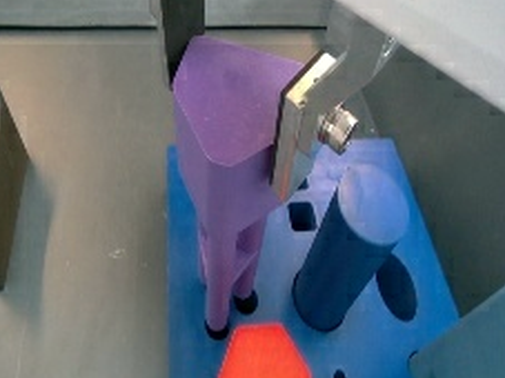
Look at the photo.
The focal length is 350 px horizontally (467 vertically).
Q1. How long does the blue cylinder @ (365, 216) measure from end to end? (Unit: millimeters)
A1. approx. 102 mm

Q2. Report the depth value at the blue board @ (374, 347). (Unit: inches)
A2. approx. 10.1 in

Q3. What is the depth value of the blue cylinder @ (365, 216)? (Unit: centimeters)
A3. approx. 18.7 cm

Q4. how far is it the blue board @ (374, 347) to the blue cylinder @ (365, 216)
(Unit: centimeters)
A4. approx. 11.1 cm

